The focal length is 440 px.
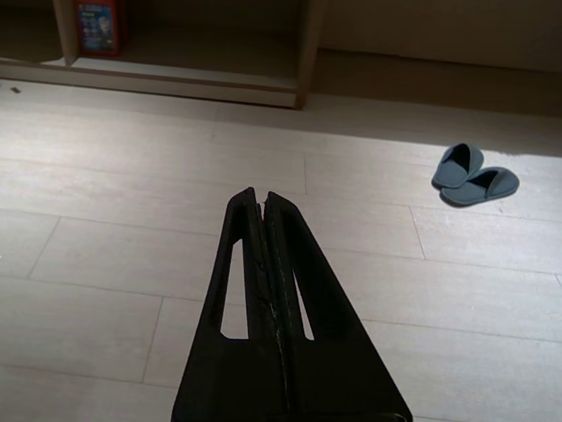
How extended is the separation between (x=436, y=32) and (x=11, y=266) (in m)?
1.79

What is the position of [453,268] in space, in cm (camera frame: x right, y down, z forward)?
(40.5, 13.6, 109.0)

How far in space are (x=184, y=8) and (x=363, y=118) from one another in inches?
34.34

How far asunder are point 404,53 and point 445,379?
4.882ft

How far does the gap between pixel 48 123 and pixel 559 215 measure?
59.57 inches

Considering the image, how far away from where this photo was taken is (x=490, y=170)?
1324 millimetres

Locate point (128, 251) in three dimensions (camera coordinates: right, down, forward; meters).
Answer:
(-0.353, 0.092, 0.976)

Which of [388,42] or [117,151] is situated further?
[388,42]

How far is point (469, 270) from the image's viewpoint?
109.0 cm

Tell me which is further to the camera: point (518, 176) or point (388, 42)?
point (388, 42)

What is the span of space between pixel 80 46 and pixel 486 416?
1573mm

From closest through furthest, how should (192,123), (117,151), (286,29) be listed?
1. (117,151)
2. (192,123)
3. (286,29)

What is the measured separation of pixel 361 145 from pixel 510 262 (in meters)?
0.54

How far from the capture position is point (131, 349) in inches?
31.59

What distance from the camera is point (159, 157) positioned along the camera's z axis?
1.24 metres

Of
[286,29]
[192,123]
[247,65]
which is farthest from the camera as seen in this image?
[286,29]

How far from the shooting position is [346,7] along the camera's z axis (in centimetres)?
182.2

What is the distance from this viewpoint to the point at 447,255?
111.9 centimetres

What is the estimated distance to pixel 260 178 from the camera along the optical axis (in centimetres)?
123.2

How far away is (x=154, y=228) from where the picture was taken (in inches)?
41.07

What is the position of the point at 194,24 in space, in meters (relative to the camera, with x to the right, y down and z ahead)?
(-0.359, -0.768, 1.788)

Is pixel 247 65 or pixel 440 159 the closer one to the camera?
pixel 440 159

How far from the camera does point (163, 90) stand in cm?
148.6
